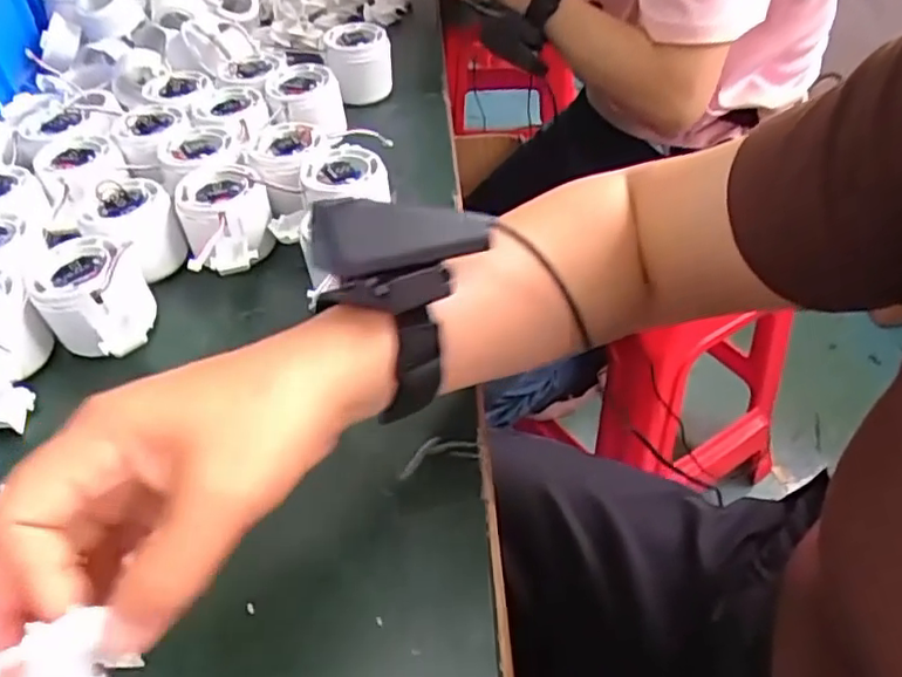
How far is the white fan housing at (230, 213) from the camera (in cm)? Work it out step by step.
Endpoints: (224, 165), (224, 275)
Actual span ~ 7.4 cm
Apparent span = 275 - 165 = 110 px
Focal length ~ 720 px
Distance = focal length * actual span / apparent span = 720 * 7.4 / 110 = 48.4 cm
